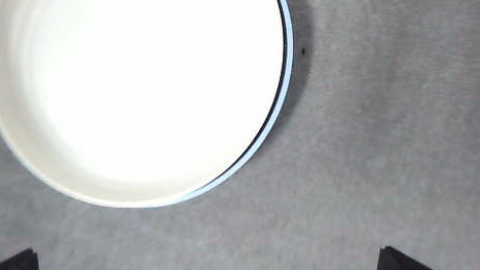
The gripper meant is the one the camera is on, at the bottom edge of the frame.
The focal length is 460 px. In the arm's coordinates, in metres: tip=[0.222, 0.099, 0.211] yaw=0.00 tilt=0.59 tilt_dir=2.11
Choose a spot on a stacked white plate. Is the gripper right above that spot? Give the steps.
Stacked white plate: pixel (137, 51)
Spot straight below the gripper: (301, 235)
Offset right in the picture ≈ -0.112 m
Offset up in the picture ≈ 0.128 m
Picture right, in the arm's axes = (cos(yaw), sin(yaw)) = (cos(0.00), sin(0.00)) = (1.000, 0.000)
Picture up, in the arm's axes = (-sin(yaw), cos(yaw)) = (0.000, 1.000)
Move = offset right × picture right + offset up × picture up = -0.112 × (1.000, 0.000) + 0.128 × (0.000, 1.000) = (-0.112, 0.128) m
Goal = tip + move = (0.222, 0.099) + (-0.112, 0.128) = (0.110, 0.227) m
Distance to move = √((-0.112)² + 0.128²) = 0.170 m
Lined up (within 0.02 m)? 0.170 ≥ 0.02, so no
